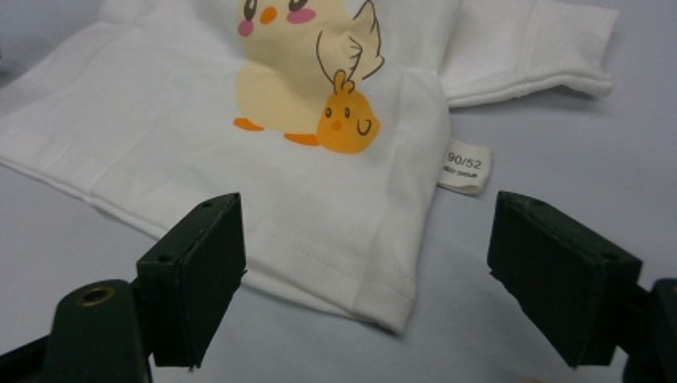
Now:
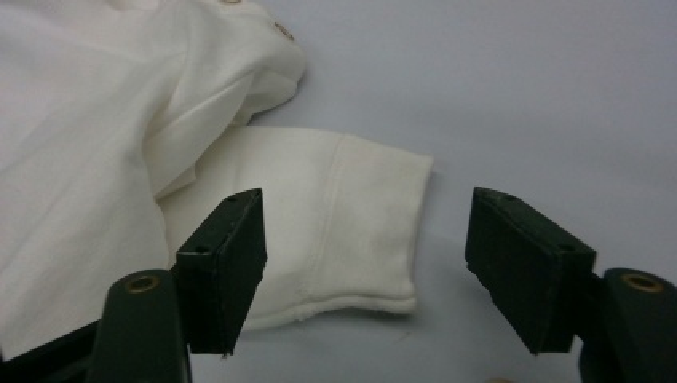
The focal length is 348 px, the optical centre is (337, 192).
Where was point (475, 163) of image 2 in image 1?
[646, 24]
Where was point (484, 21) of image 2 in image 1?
out of view
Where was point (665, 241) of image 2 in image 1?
out of view
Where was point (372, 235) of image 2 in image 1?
[571, 49]
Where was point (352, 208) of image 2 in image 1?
[549, 37]
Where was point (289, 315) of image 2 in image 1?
[506, 93]
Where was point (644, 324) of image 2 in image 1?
on the gripper
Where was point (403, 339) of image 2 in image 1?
[590, 118]
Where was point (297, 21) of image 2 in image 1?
out of view
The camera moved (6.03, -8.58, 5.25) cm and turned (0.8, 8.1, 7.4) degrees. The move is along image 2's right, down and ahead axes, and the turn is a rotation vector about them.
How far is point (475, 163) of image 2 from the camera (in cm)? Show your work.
Match in image 1: (646, 24)
Lens distortion: small
Without the rotation = (646, 24) rotated by (-0.8, -8.1, -7.4) degrees = (545, 15)
Disparity in y = 15 - 163 = -148 px
Pixels from centre = 15 - 192 = -177 px
Depth = (focal length * move down - pixels from centre * move ahead) / disparity = (348 * (-8.58) - (-177) * 5.25) / (-148) = (-2985.84 - (-929.25)) / (-148) = -2056.59 / (-148) = 13.9 cm
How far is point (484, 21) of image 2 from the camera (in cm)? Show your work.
Match in image 1: out of view, so can't triangulate
Depth ~ 18.7 cm
